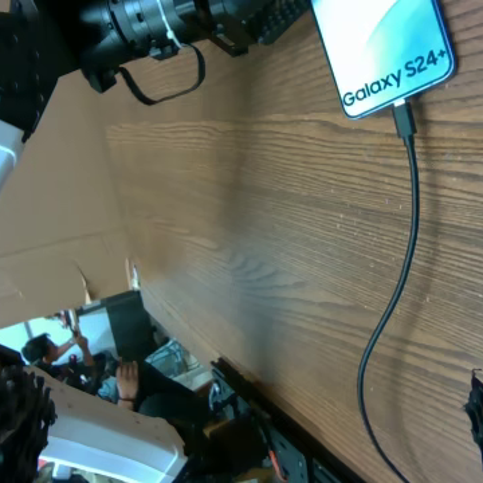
Looking through the wrist camera, the vertical separation between the gripper's forward line and the phone is 7.5 centimeters up.
To grasp the phone, the jaws have to slide right.
The phone lies ahead of the gripper tips, along the gripper axis, by 23.6 centimeters.
